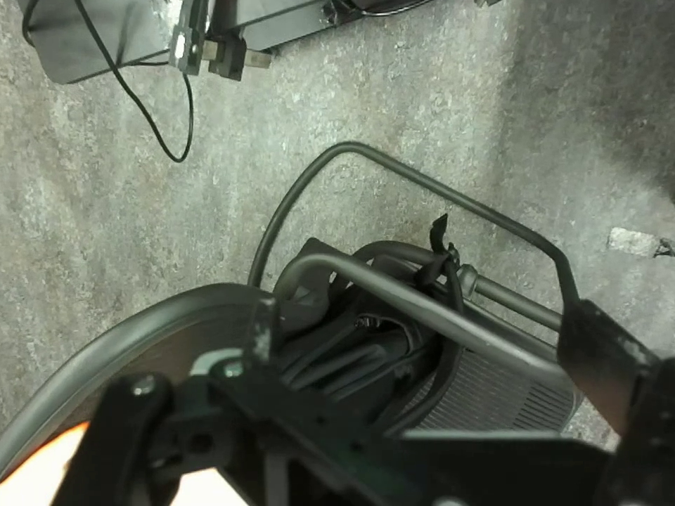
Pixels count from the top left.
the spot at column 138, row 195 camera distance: 1.351 m.
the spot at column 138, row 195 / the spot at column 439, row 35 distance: 0.845 m.
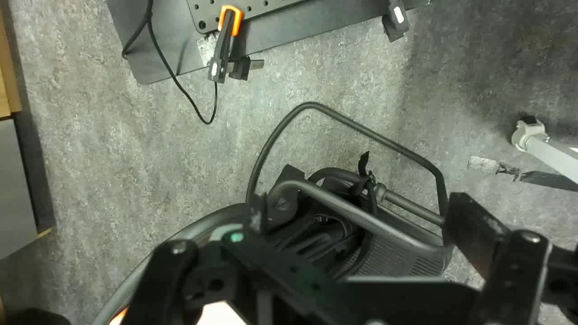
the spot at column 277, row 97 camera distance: 1.286 m.
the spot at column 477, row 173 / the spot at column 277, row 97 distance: 0.798 m.
